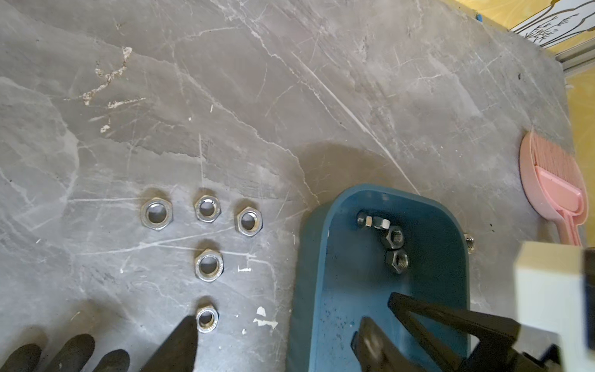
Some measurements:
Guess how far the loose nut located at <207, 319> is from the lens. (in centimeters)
The depth is 21.6 centimeters.
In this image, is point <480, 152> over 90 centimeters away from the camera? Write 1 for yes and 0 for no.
0
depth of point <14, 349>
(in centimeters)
It's roughly 16.0 centimeters from the lens.
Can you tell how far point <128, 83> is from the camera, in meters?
Point <128, 83> sits about 0.213 meters away.
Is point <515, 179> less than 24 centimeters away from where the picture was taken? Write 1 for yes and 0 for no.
0
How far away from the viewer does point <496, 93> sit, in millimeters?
The camera is 458 millimeters from point <496, 93>.
